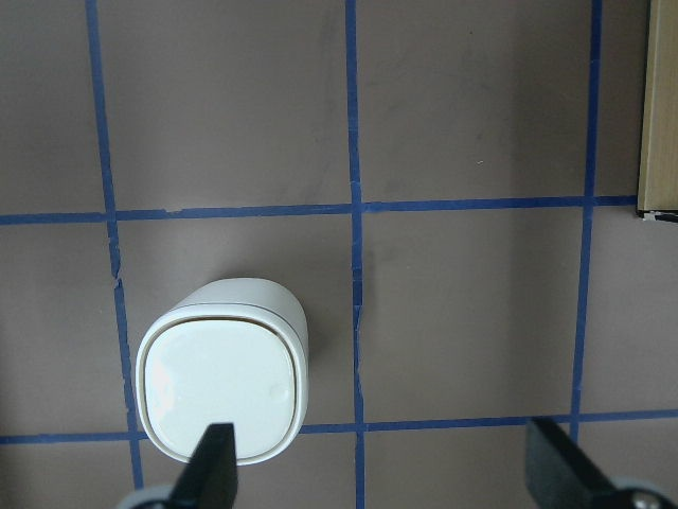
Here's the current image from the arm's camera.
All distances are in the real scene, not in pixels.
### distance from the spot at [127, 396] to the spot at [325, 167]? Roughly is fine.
About 319 millimeters.

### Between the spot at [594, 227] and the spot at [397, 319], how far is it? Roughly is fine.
~221 millimeters

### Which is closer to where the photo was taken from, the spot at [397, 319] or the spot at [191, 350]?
Going with the spot at [191, 350].

